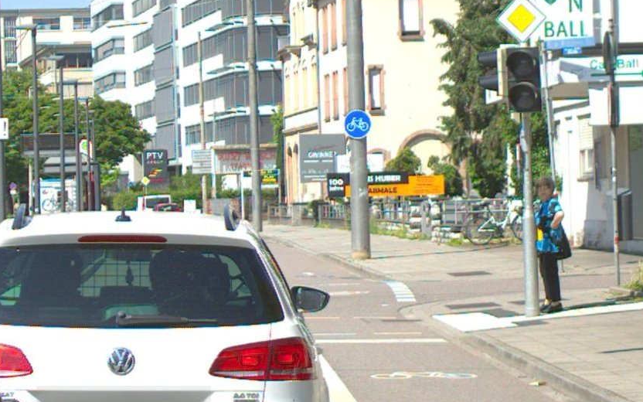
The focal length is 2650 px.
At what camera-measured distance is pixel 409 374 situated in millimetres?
22372

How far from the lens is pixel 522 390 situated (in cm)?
2089

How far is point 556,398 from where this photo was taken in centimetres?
1979

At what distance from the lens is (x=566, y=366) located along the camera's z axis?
22.1m

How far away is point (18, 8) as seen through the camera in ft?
129
